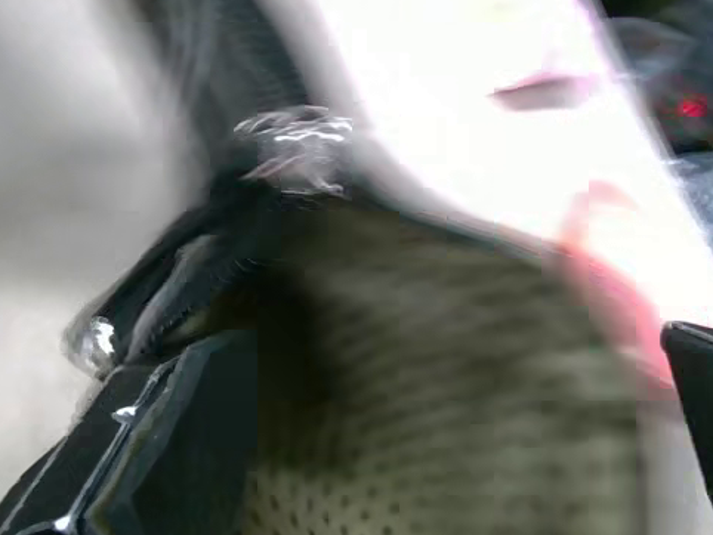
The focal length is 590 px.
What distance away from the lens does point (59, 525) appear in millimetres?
57

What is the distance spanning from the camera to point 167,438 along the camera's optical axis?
0.065 m

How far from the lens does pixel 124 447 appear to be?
0.207 ft

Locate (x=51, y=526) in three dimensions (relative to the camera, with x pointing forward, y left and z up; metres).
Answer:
(0.056, 0.029, -0.025)

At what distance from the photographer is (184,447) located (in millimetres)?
69

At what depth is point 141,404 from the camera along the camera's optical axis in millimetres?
69

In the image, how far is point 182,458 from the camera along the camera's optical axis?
6.8 centimetres

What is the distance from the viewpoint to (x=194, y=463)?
0.232 ft

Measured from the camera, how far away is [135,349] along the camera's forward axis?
0.107 meters

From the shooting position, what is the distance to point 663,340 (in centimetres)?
9.9
